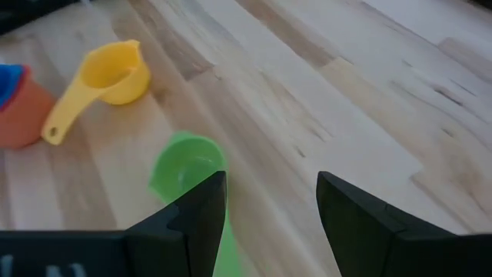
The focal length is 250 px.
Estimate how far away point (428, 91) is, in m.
0.265
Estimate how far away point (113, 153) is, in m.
0.272
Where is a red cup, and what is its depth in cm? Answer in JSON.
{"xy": [18, 115], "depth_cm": 25.1}
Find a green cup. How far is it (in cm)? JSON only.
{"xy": [188, 166], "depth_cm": 24.4}
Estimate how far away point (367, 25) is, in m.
0.322
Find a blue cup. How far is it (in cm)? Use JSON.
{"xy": [9, 81], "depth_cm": 25.2}
